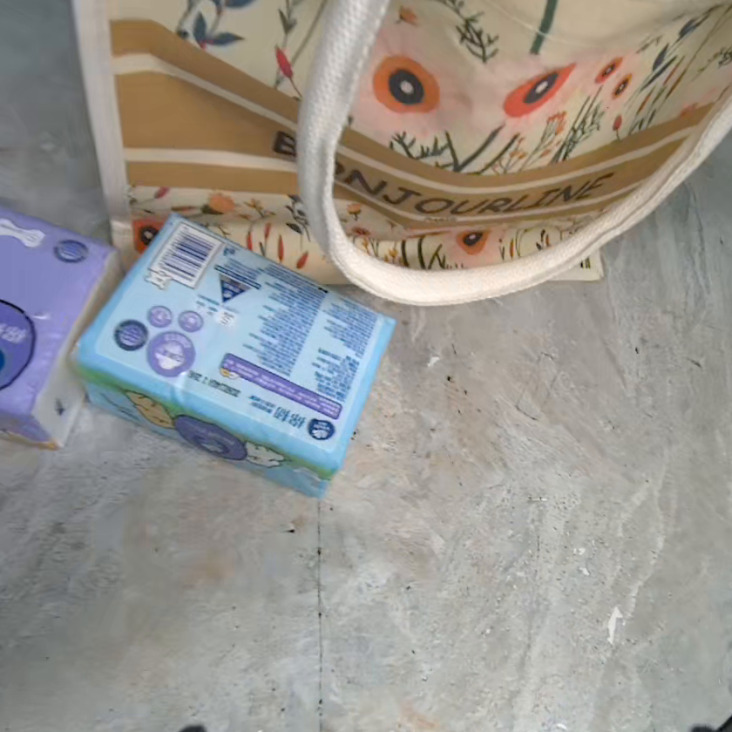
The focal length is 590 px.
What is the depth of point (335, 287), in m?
0.409
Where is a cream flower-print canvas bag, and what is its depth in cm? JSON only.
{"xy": [384, 81], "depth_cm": 24.4}
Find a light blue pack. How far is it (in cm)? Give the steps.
Location: (222, 349)
Edges: (112, 298), (359, 416)
Span in pixels = √((359 − 112)² + (416 − 298)²) = 274 px
Real span ≈ 13.6 cm
Depth = focal length × real span ÷ span in pixels = 590 × 13.6 ÷ 274 = 29.3 cm
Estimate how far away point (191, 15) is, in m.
0.236
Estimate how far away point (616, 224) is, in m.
0.336
